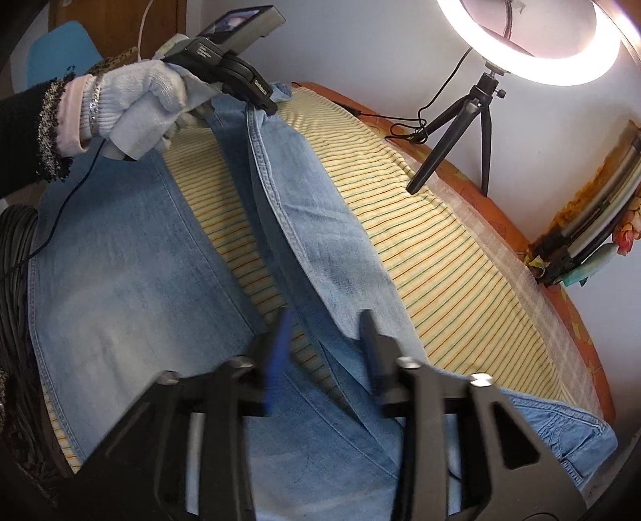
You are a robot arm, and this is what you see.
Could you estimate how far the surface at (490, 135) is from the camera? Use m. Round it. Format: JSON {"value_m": 0.28}
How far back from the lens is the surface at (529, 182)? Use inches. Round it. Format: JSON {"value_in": 12}
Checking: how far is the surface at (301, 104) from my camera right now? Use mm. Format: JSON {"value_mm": 409}
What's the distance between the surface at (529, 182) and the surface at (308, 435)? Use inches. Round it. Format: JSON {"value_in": 18}
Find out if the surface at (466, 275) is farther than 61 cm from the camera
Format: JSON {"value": false}
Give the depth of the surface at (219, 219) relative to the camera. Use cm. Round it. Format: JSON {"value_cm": 22}
